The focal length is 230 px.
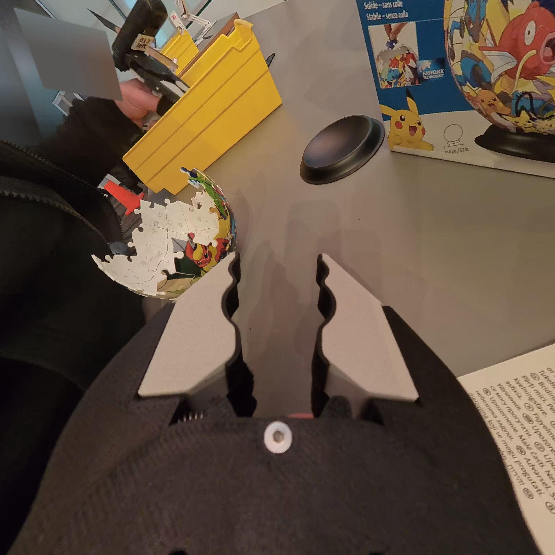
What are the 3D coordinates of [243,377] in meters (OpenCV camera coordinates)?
(-0.026, 0.078, 0.181)

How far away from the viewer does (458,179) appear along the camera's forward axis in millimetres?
163

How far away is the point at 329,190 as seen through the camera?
230mm

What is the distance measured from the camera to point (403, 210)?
175 millimetres

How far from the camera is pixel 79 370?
20.6cm

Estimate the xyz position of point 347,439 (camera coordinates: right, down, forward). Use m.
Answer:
(0.015, 0.034, 0.049)

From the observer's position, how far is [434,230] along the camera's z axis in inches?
6.12

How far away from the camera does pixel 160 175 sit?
433 millimetres

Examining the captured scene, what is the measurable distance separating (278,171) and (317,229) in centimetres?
13.2

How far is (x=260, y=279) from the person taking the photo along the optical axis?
0.737ft

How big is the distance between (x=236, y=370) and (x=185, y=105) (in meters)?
0.435

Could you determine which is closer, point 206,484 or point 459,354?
point 206,484

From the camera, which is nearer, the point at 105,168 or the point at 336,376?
the point at 336,376

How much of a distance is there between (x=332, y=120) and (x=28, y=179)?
35.7 centimetres

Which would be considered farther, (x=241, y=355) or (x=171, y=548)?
(x=241, y=355)

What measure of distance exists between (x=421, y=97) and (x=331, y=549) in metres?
0.214

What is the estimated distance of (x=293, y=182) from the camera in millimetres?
270
